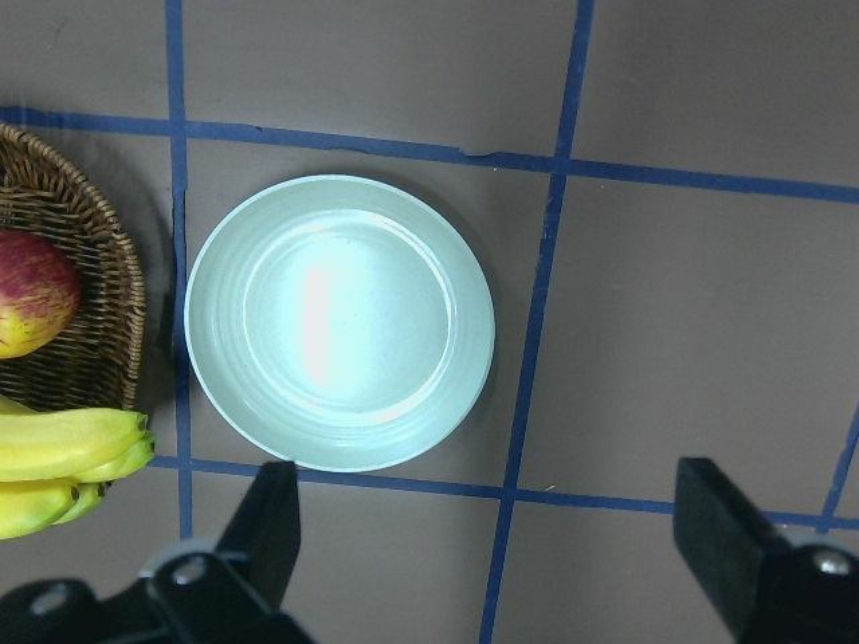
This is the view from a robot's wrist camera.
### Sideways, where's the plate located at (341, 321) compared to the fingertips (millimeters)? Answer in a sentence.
I need to move sideways to line up with the plate located at (341, 321), and the move is 83 millimeters left.

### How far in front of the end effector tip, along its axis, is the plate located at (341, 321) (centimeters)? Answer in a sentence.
The gripper's remaining advance to be level with the plate located at (341, 321) is 25.9 centimeters.

